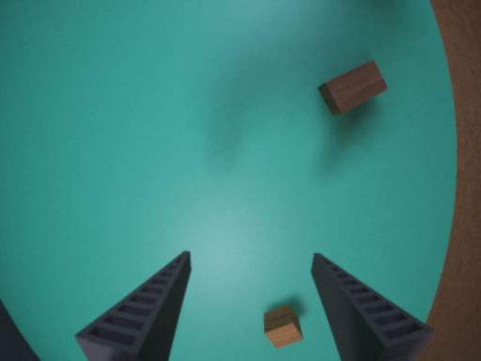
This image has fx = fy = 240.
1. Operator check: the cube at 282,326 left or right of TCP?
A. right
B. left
A
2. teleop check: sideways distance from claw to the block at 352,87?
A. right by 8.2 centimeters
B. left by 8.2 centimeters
A
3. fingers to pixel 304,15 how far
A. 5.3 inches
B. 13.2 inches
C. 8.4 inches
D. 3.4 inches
C
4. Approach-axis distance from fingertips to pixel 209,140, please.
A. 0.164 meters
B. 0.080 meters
B
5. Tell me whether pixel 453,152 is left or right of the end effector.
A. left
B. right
B
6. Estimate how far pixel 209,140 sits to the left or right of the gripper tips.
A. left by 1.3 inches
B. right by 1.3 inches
A
